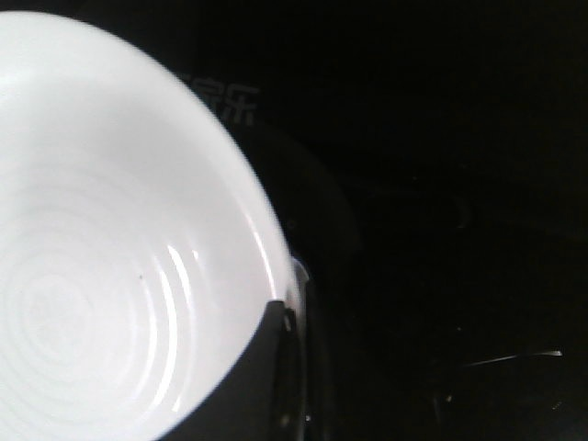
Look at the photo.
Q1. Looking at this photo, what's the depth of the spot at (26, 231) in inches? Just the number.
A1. 5.1

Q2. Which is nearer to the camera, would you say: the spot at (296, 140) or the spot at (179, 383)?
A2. spot at (179, 383)

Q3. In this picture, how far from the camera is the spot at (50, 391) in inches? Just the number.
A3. 5.4

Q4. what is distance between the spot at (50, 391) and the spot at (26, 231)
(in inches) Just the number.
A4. 1.9

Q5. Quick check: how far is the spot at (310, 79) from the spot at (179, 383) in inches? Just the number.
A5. 4.5

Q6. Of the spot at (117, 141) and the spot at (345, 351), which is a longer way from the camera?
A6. spot at (117, 141)

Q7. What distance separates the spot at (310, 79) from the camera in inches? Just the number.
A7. 6.7

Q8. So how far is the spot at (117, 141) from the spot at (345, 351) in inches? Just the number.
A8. 3.1

